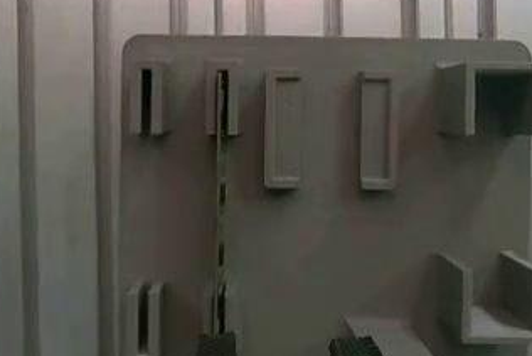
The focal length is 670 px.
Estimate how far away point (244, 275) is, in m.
0.34
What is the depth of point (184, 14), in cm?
34.7
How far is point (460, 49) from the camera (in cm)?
33.6
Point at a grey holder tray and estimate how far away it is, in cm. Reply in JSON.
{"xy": [376, 154], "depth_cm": 32.6}
